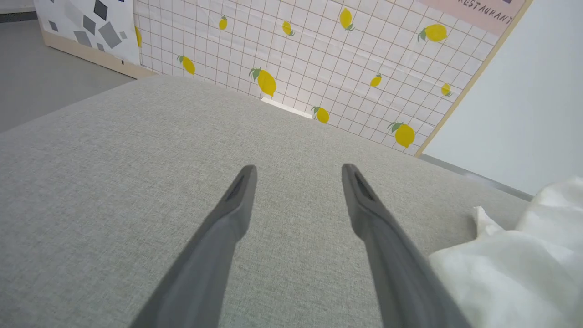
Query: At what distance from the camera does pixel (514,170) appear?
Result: I'd estimate 106.6 cm.
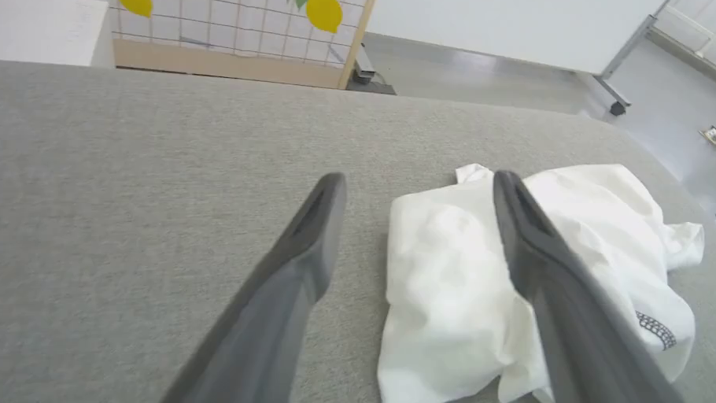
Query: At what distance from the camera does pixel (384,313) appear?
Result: I'd estimate 22.9 cm.
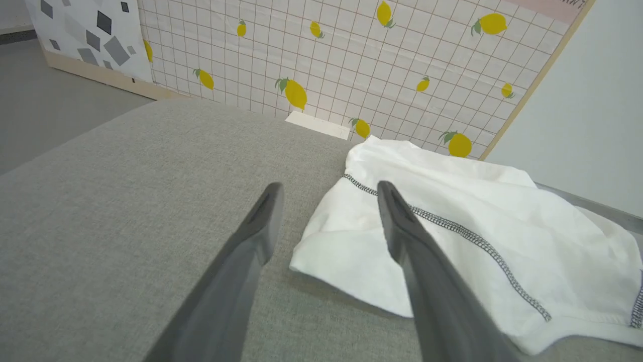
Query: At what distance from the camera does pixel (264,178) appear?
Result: I'd estimate 26.4 cm.
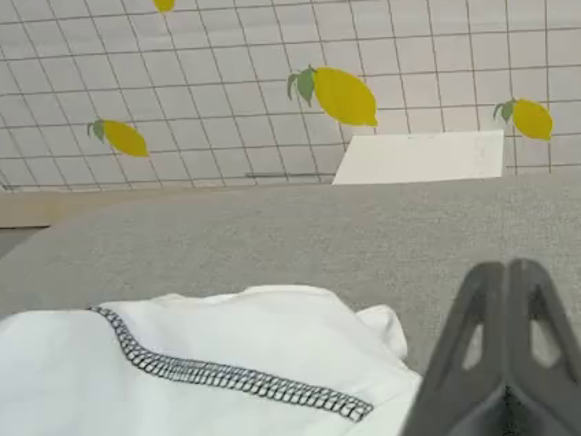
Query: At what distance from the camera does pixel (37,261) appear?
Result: I'd estimate 49.4 cm.
